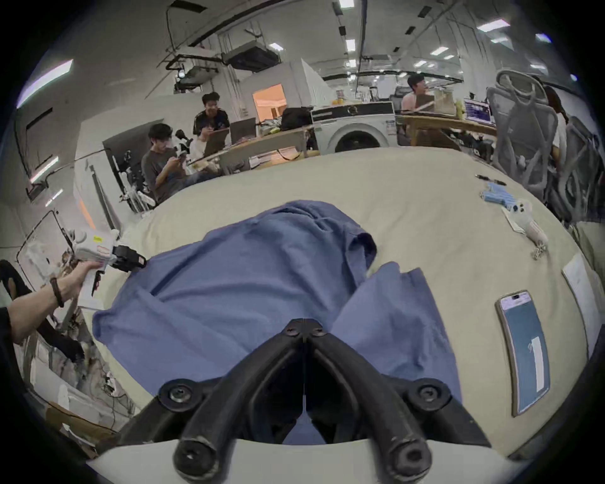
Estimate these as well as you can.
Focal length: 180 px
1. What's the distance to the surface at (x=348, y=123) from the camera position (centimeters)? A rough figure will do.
103 cm.
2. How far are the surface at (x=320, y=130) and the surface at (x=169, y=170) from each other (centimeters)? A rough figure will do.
139 cm.
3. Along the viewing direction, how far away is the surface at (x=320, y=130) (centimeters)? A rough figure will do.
111 cm.
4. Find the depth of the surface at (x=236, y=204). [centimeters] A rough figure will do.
54 cm.
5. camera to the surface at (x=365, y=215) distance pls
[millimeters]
322 mm.
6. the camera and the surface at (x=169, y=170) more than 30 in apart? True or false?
True.
